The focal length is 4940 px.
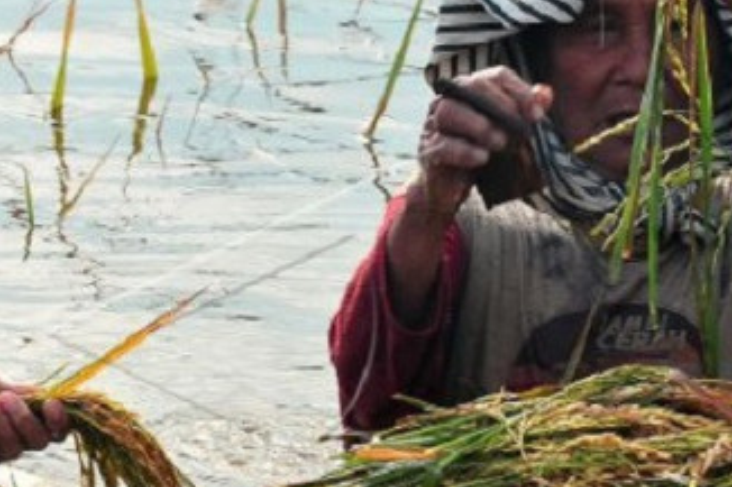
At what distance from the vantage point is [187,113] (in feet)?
46.2

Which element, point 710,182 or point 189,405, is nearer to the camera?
point 710,182

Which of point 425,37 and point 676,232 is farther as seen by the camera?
point 425,37

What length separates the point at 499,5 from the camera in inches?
324

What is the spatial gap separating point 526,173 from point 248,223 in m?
4.93

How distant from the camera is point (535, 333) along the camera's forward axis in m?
8.39

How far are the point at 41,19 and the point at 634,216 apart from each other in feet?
26.7

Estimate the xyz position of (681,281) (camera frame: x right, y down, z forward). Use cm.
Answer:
(53, 6, 834)

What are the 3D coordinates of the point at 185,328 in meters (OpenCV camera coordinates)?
(-0.43, 0.20, 11.67)

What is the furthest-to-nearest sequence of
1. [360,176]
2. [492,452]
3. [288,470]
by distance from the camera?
[360,176] → [288,470] → [492,452]

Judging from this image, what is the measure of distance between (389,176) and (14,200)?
113 cm

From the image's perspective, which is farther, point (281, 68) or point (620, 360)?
point (281, 68)

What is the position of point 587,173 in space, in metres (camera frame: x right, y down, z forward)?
(0.37, -0.12, 8.18)

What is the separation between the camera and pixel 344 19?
51.7ft

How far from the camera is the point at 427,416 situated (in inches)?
297

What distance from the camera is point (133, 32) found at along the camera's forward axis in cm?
1539

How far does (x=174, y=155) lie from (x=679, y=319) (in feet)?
17.2

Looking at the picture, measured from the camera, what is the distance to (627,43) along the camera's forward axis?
26.9 feet

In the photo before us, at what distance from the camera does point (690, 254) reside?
817cm

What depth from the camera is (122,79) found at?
14618 mm

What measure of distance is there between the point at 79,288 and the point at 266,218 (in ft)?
3.38

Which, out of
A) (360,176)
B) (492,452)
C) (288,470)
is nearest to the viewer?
(492,452)

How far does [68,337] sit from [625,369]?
3.88 metres
